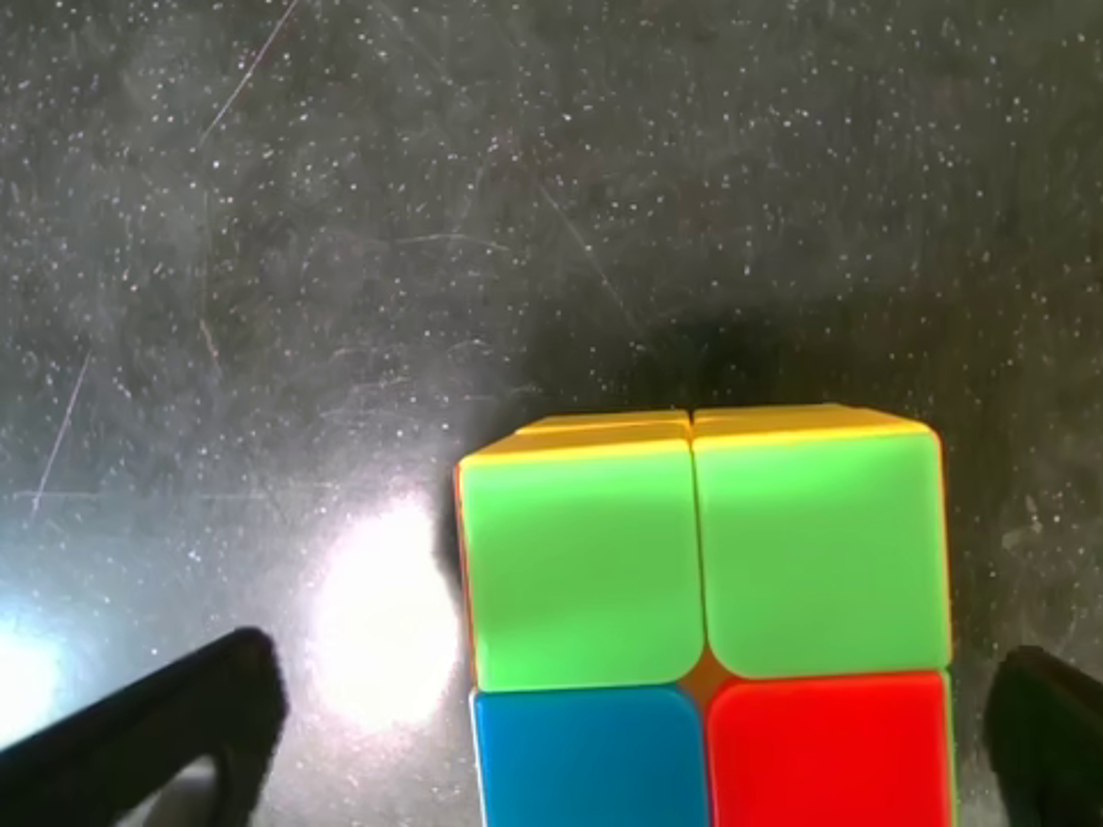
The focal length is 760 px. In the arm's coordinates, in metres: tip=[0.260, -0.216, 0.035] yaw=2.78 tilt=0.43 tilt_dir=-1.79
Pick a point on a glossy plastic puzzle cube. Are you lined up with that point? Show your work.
Glossy plastic puzzle cube: pixel (704, 609)
Where the gripper would land: (637, 651)
Error right in the picture ≈ 0.008 m
Error up in the picture ≈ 0.012 m
Picture right, in the arm's axes = (cos(yaw), sin(yaw)) = (cos(2.78), sin(2.78)) = (-0.935, 0.354)
Picture up, in the arm's axes = (-sin(yaw), cos(yaw)) = (-0.354, -0.935)
Move = error right × picture right + error up × picture up = 0.008 × (-0.935, 0.354) + 0.012 × (-0.354, -0.935) = (-0.012, -0.008) m
Target = tip + move = (0.260, -0.216) + (-0.012, -0.008) = (0.248, -0.224) m
Length of the move = √((-0.012)² + (-0.008)²) = 0.014 m
Lined up (within 0.02 m)? 0.014 < 0.02, so yes
